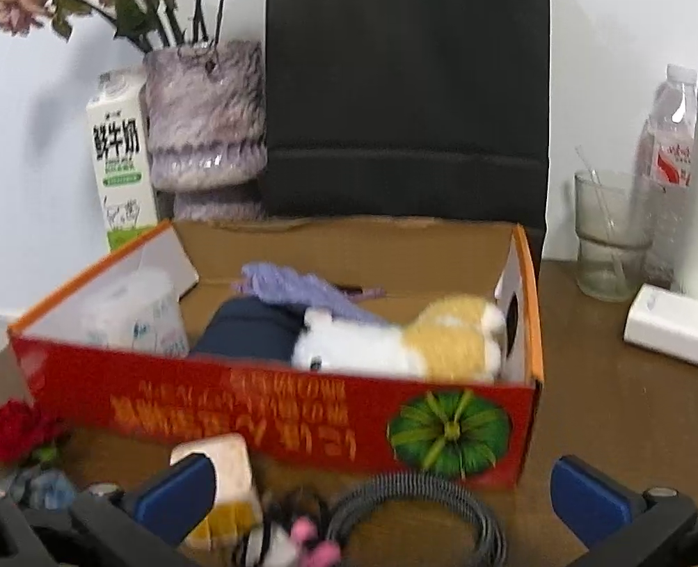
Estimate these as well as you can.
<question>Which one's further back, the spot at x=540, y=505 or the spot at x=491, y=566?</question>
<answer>The spot at x=540, y=505</answer>
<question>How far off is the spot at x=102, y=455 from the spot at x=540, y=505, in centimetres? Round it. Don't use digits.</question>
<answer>Twenty-six centimetres</answer>
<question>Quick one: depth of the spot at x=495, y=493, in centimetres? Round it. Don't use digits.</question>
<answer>Twenty-five centimetres</answer>
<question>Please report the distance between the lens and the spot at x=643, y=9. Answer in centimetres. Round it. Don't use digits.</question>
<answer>Forty-two centimetres</answer>
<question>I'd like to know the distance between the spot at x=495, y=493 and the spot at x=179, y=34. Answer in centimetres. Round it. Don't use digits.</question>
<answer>Forty-seven centimetres</answer>
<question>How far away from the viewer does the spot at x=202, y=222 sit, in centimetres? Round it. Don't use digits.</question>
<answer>Forty-nine centimetres</answer>
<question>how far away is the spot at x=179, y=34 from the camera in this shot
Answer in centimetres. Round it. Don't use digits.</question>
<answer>Forty-four centimetres</answer>
